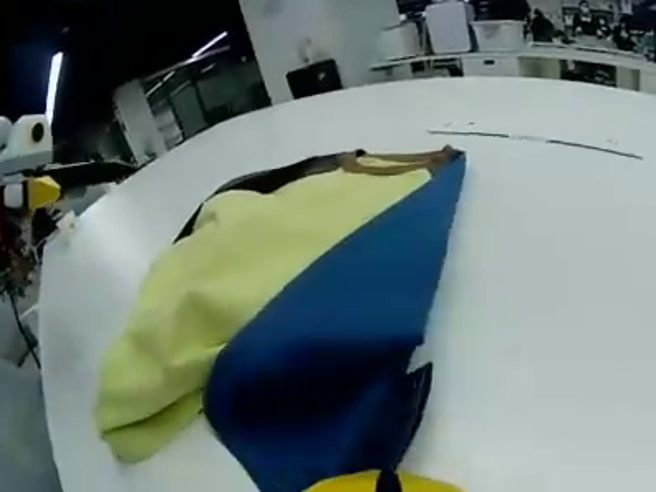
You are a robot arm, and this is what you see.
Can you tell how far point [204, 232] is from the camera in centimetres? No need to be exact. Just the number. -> 30
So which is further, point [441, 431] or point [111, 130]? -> point [111, 130]
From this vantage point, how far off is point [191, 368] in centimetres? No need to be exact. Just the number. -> 17
